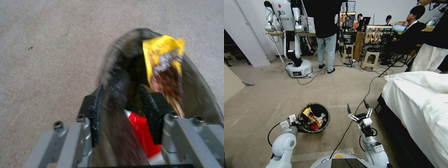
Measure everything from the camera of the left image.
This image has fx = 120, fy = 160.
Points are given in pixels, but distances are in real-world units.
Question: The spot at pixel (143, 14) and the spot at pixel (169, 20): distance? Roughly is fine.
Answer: 190 millimetres

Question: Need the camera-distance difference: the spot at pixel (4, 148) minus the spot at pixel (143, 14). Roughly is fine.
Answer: -402 millimetres

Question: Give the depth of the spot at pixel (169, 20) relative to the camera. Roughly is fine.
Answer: 793 millimetres

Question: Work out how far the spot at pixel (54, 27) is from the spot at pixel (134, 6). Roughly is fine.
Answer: 520 millimetres

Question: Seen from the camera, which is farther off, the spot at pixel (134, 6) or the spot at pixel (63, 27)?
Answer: the spot at pixel (134, 6)

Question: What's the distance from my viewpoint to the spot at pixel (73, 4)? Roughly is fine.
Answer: 687 millimetres

